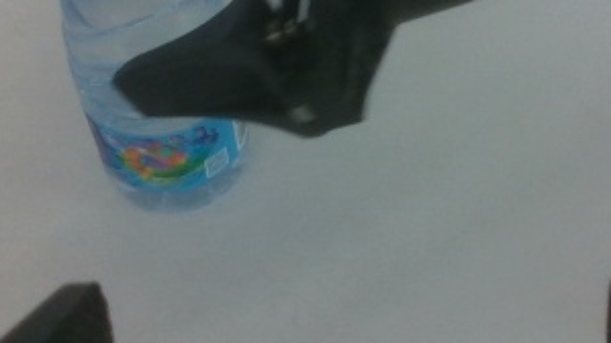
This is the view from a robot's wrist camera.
What's the distance to pixel x=522, y=219 from the camera position in mm? No need to be exact. Return JSON.
Answer: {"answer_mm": 400}
Which of the two, pixel x=199, y=105 or pixel x=401, y=199, is further from the camera? Return JSON.
Answer: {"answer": "pixel x=401, y=199"}
Is pixel x=197, y=123 less than 300 mm away from where the picture was taken? Return JSON.
Answer: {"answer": false}
Depth-wise, pixel x=497, y=5 or pixel x=99, y=258: which comes first? Return JSON.
Answer: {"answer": "pixel x=99, y=258"}
How much is the distance from pixel x=197, y=123 to pixel x=199, y=105 in mm? No need to be exact. Return JSON.
Answer: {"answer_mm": 32}
What depth does the camera see pixel x=466, y=268 at in mm? No need to be exact. Return JSON.
Answer: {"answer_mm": 386}
